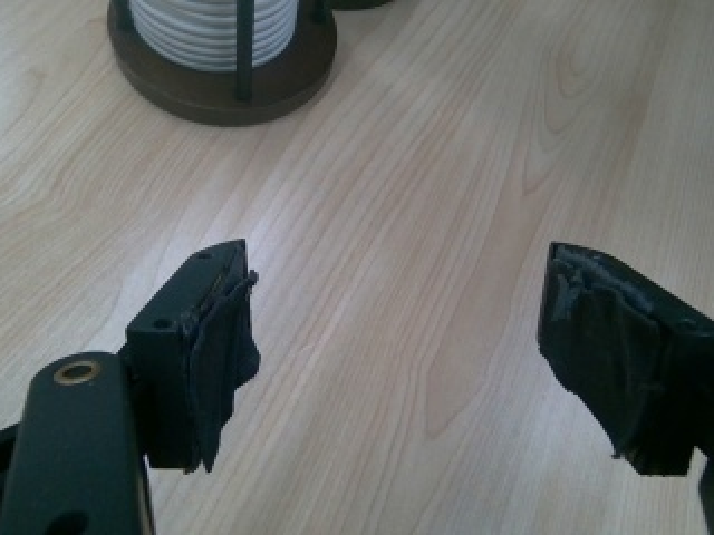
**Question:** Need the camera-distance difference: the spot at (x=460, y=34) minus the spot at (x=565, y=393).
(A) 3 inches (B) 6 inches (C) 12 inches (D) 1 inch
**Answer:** (A)

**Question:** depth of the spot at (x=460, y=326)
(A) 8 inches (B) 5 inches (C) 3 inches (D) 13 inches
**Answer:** (A)

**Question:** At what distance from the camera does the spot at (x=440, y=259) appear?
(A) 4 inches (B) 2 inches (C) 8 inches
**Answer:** (C)

